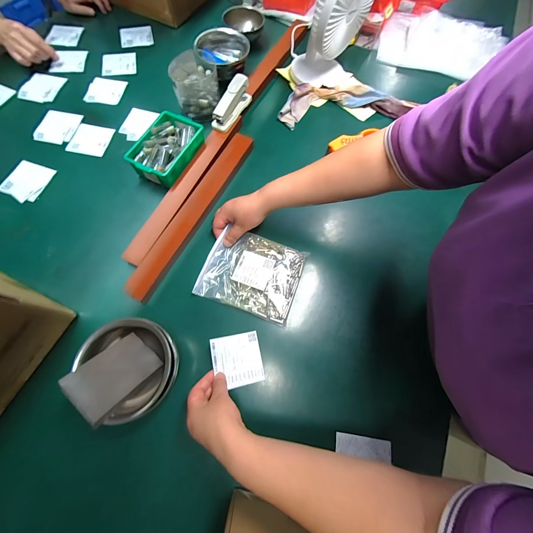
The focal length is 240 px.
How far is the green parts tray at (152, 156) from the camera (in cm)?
50.0
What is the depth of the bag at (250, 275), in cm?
43.6
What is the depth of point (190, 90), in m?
0.508
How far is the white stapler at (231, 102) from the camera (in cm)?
52.3
